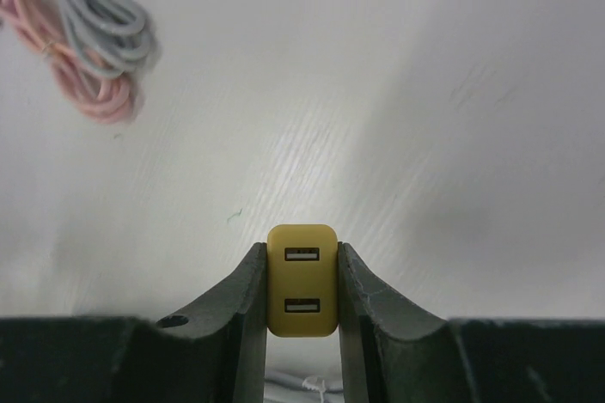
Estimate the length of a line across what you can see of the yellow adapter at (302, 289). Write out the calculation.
True span: about 4.0 cm
Opposite edges: (302, 224), (302, 336)
Span in the image = 336 - 224 = 112 px
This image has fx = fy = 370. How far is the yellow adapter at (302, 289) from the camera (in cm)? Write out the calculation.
Distance = focal length * true span / span in the image = 370 * 4.0 / 112 = 13.2 cm
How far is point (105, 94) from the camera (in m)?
0.30
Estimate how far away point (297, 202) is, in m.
0.27
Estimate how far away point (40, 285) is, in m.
0.40
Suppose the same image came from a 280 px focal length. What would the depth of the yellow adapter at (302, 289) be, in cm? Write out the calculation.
Distance = focal length * true span / span in the image = 280 * 4.0 / 112 = 10.0 cm
